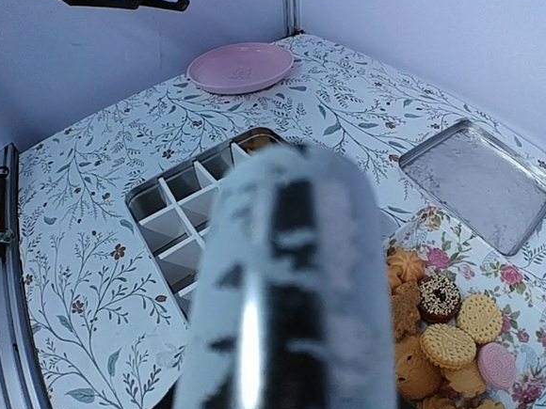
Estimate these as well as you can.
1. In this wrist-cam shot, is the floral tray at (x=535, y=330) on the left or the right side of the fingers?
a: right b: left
a
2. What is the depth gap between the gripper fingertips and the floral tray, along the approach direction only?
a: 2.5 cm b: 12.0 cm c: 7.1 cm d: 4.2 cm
c
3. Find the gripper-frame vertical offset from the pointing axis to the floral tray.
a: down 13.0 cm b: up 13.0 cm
a
